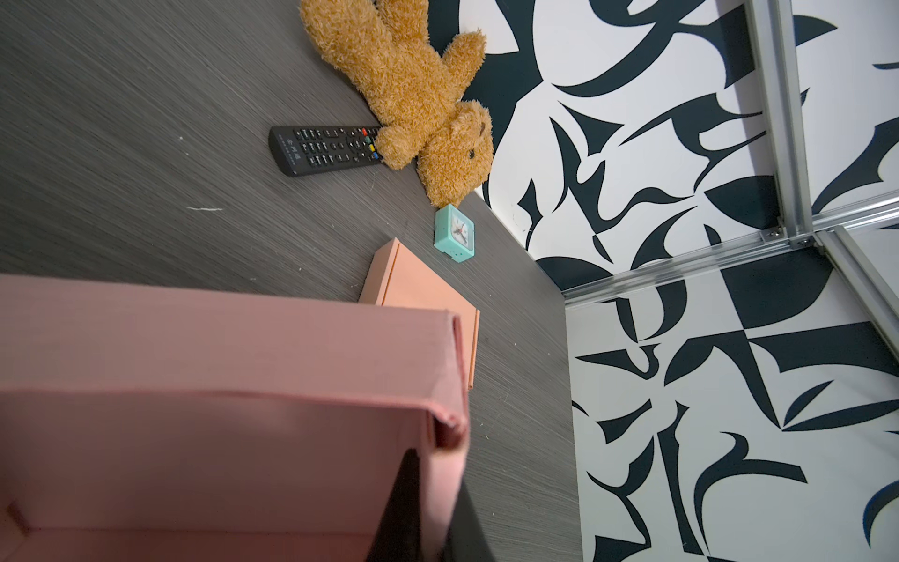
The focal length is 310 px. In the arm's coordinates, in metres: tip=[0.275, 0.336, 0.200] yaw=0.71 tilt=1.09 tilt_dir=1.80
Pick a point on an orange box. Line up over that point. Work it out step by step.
Orange box: at (404, 284)
Where the gripper would land: (242, 453)
Gap right in the picture ≈ 0.110 m
Gap up in the picture ≈ 0.146 m
Picture right, in the arm's axes = (cos(yaw), sin(yaw)) = (cos(0.71), sin(0.71)) = (0.758, 0.652)
Picture up, in the arm's axes = (-sin(yaw), cos(yaw)) = (-0.652, 0.758)
Move = gap right × picture right + gap up × picture up = 0.110 × (0.758, 0.652) + 0.146 × (-0.652, 0.758) = (-0.012, 0.182) m
Target = tip + move = (0.275, 0.336) + (-0.012, 0.182) = (0.263, 0.518) m
Length of the move = √((-0.012)² + 0.182²) = 0.182 m
Already lined up (within 0.02 m)? 0.182 ≥ 0.02, so no
